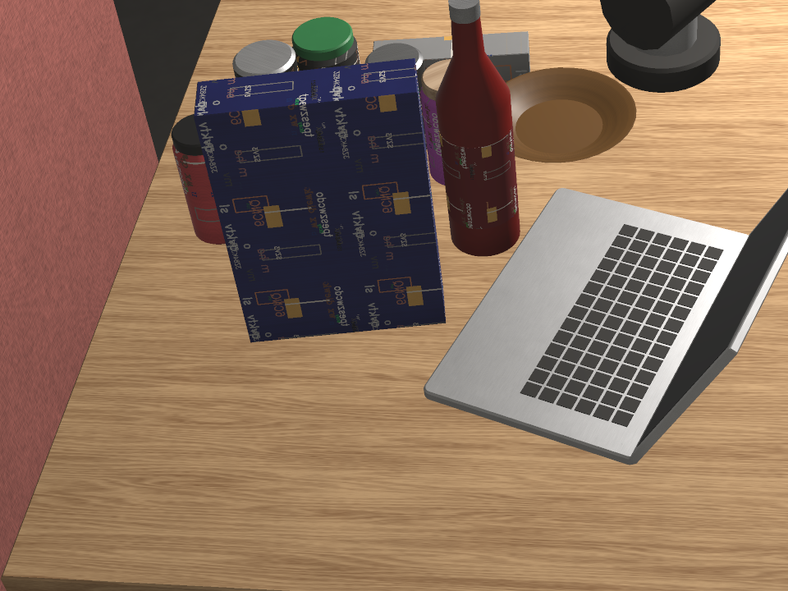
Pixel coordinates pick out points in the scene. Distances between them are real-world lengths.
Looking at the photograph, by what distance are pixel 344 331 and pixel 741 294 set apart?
0.421 meters

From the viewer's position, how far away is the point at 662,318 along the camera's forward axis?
60.78 inches

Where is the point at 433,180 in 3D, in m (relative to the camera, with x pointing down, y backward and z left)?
(-0.132, -1.757, -0.045)

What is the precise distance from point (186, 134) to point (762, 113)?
663 millimetres

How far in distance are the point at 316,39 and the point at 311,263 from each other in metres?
0.382

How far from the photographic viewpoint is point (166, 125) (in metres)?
3.431

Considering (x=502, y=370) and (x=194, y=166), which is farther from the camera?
(x=194, y=166)

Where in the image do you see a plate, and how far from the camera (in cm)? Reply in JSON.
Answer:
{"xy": [568, 114], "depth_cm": 181.0}

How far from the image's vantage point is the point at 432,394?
1.507 m

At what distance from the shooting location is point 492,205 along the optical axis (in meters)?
1.608

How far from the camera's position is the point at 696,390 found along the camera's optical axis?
1.313 metres

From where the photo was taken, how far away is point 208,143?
1.417 m

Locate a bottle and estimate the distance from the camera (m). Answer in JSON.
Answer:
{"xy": [477, 142], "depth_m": 1.548}

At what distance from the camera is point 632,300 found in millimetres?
1566

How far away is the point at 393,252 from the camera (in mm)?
1519

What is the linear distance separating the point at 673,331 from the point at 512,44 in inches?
19.31

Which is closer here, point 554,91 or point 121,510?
point 121,510

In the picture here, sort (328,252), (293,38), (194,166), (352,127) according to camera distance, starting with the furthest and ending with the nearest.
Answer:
(293,38) → (194,166) → (328,252) → (352,127)

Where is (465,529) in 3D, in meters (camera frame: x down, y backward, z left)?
(0.213, -1.399, -0.065)
